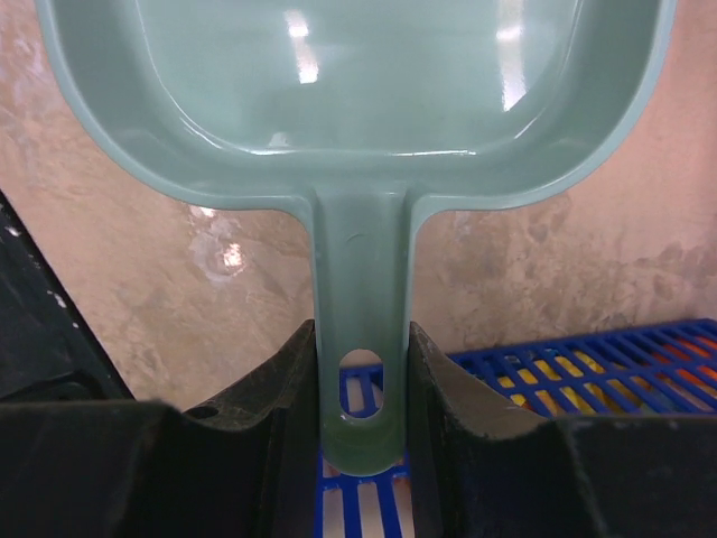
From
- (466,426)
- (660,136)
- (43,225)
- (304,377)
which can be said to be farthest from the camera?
(660,136)

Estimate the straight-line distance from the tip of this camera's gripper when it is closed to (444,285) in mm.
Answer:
143

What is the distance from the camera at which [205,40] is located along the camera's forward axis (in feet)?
0.391

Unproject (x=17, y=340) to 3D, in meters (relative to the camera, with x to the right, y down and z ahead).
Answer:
(-0.197, 0.036, 0.244)

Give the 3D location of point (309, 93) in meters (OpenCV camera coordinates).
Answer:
(-0.017, -0.052, 0.126)

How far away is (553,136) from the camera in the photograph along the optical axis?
12.6 centimetres

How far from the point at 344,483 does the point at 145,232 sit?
0.164 m

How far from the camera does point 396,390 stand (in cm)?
12.8

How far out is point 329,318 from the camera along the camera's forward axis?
120mm

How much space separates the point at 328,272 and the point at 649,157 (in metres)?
0.248

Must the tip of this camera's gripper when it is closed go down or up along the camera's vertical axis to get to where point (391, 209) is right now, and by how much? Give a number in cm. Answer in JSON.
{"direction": "up", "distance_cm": 3.5}

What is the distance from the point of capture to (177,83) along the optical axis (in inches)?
4.82

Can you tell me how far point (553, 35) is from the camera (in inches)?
4.75

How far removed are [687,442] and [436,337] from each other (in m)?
0.270

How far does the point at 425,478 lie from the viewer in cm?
8.1

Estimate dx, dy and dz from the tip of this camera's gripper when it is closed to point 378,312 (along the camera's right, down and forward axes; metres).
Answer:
(0.004, -0.008, -0.029)

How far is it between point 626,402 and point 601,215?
0.379 feet

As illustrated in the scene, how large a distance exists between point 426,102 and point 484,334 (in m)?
0.211

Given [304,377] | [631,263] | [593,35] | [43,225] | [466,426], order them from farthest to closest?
[631,263] → [43,225] → [593,35] → [304,377] → [466,426]

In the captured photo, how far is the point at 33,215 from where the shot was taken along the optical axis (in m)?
0.221

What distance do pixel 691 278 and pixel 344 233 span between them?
1.040ft

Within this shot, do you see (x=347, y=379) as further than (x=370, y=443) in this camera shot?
Yes

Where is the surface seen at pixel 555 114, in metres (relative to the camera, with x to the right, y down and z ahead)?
(0.055, -0.047, 0.127)

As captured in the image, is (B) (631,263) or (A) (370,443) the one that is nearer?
(A) (370,443)

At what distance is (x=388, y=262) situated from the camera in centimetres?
11.5

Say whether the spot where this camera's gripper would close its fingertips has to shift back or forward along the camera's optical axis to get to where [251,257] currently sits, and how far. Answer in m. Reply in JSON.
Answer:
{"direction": "forward", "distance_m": 0.102}

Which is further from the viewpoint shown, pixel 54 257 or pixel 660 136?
pixel 660 136
